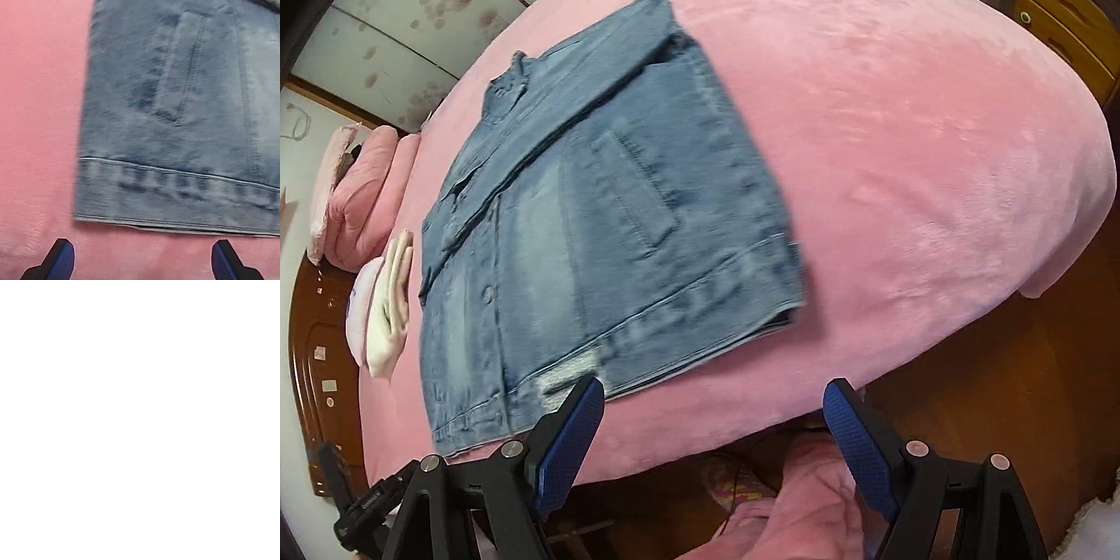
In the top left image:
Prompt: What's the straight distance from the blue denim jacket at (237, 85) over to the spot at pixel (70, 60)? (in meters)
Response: 0.157m

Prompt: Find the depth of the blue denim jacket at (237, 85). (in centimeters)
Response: 23.2cm

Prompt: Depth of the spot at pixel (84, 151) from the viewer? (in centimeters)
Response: 18.7cm

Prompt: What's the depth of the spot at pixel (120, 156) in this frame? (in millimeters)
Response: 188mm

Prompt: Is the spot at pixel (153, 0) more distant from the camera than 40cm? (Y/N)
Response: N

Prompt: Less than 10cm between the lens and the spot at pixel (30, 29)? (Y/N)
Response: N

